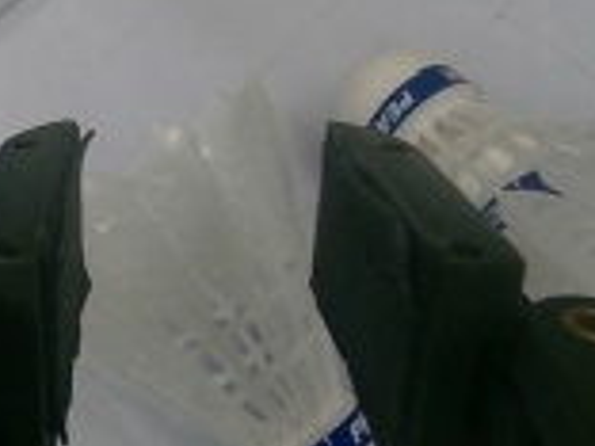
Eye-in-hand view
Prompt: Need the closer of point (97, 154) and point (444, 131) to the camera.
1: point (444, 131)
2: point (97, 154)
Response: 1

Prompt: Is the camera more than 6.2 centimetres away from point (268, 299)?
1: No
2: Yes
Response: 2

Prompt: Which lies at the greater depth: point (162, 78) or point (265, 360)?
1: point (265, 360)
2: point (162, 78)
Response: 2

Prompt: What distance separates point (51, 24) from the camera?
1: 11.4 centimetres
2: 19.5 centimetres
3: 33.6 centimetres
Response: 2

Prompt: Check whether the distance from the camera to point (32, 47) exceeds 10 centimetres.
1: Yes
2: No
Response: 1

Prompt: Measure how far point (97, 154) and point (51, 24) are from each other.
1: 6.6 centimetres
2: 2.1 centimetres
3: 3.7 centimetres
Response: 3

